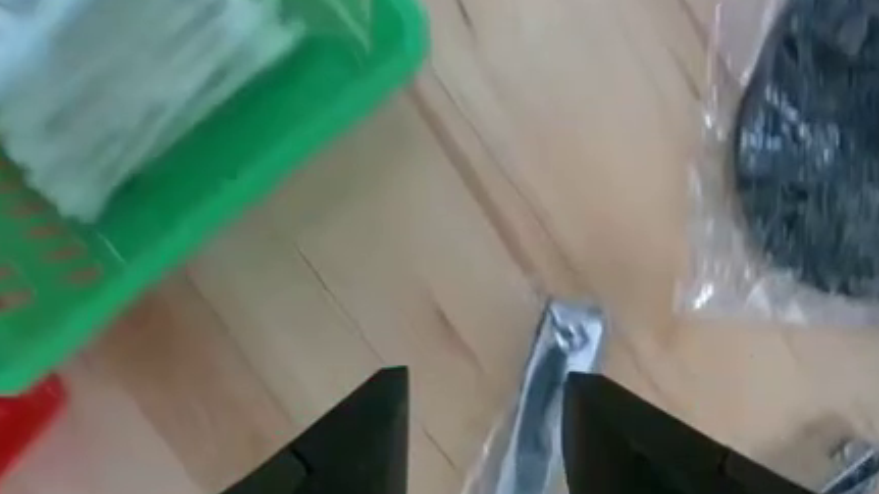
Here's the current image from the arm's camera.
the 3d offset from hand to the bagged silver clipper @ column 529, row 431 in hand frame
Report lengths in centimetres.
Right: 1.9 cm, down: 4.7 cm, forward: 5.9 cm
